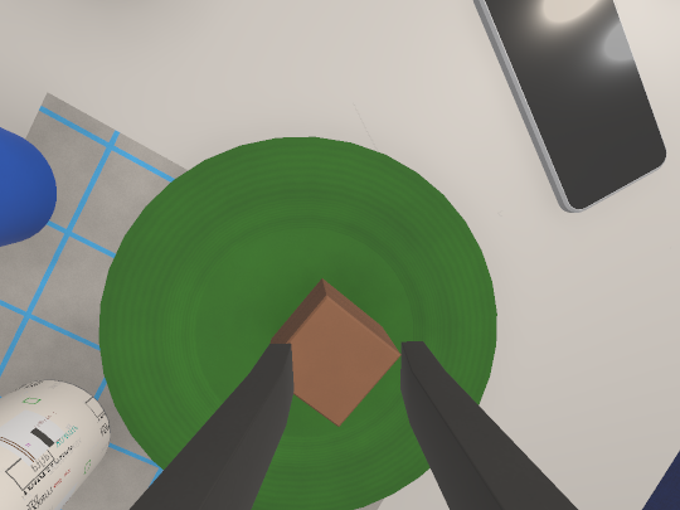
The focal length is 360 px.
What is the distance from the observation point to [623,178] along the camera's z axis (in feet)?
0.740

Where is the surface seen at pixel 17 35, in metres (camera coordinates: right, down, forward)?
(-0.170, -0.115, 0.194)

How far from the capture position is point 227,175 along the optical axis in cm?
19.9

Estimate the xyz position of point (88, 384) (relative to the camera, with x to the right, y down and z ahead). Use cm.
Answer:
(-15.2, 7.9, 21.7)

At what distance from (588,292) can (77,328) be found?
1.056 ft

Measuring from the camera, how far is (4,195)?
6.38 inches

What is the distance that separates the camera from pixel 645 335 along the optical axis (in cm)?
24.8

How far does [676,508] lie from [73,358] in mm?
2133

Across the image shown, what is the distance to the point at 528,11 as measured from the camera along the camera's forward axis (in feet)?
0.686

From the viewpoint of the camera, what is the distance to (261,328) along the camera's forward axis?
21.9 cm

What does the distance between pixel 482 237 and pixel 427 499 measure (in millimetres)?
184

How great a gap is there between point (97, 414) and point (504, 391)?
25.5cm

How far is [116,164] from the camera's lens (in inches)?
8.07

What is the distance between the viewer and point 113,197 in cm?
20.7
